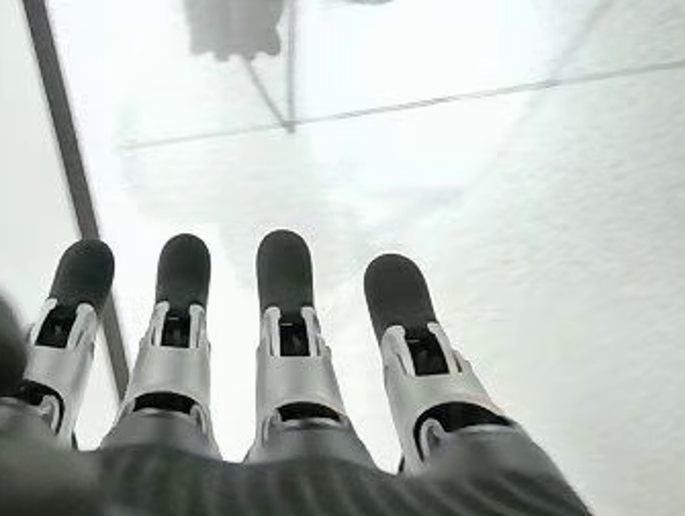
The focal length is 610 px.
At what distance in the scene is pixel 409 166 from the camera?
0.55 metres

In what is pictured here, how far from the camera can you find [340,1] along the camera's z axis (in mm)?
507

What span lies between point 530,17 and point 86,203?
379mm

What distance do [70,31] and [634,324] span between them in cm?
54.8

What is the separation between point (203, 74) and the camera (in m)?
0.52

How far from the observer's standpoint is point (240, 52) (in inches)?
20.35

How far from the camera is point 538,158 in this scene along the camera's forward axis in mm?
544

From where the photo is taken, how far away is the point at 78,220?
1.560 ft

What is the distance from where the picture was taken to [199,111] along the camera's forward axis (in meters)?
0.53

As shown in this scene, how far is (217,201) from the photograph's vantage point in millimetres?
559

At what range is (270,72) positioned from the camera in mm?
522

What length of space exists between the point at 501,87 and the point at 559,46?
4.7 centimetres

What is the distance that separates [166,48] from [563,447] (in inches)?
20.08

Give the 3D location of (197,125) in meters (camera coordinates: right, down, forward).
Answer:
(-0.129, -0.120, 0.536)

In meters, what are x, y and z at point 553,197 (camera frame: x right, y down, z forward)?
(0.164, -0.049, 0.554)

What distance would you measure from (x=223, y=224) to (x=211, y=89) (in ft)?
0.41

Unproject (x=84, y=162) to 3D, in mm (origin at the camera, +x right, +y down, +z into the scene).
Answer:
(-220, -84, 494)

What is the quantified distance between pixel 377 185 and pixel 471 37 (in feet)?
0.44
